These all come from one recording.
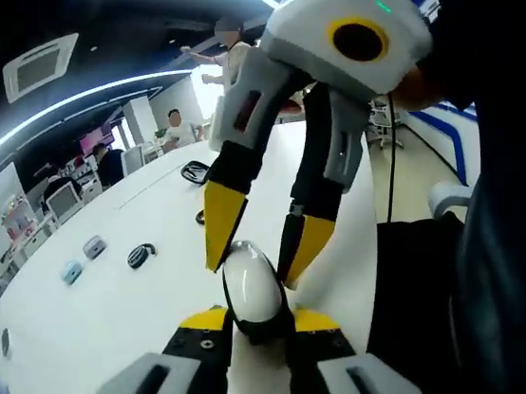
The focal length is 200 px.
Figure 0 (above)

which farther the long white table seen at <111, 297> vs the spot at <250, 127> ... the long white table seen at <111, 297>
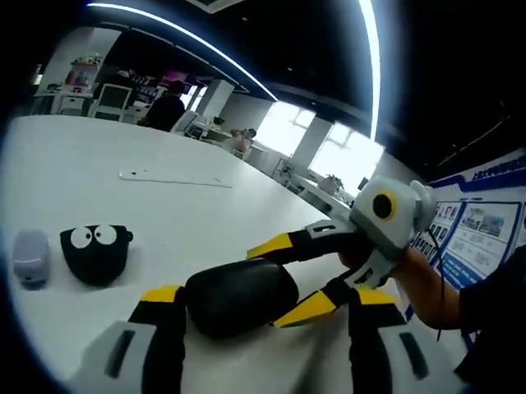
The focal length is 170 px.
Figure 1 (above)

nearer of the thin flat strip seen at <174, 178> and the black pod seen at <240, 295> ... the black pod
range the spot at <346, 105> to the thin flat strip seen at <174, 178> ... 4.32 metres
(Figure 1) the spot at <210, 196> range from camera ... 0.34 metres
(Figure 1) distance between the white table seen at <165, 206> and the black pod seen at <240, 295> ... 0.19 metres
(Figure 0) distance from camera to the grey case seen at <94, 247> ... 0.25 metres
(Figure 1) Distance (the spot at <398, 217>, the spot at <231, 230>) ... 0.23 metres
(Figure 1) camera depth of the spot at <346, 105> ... 3.28 metres
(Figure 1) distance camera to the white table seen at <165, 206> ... 0.23 metres
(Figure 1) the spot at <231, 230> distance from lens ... 0.27 metres
